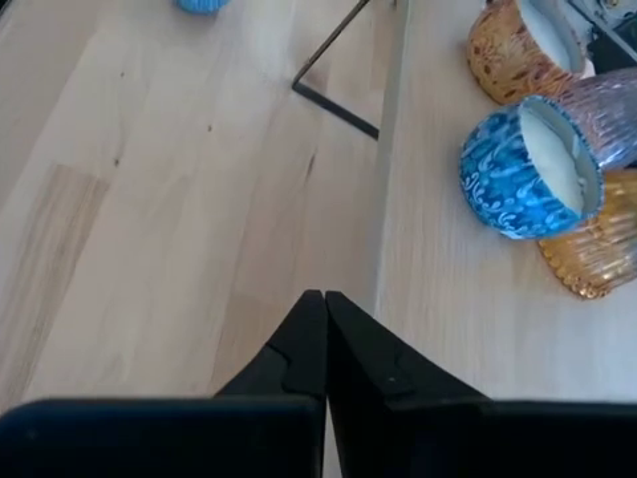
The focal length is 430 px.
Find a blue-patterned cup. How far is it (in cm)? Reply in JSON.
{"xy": [507, 170], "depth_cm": 17.2}
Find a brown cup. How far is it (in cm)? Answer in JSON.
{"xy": [522, 68], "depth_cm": 21.3}
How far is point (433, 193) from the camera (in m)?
0.187
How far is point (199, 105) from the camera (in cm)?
31.6
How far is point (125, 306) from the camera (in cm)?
24.8
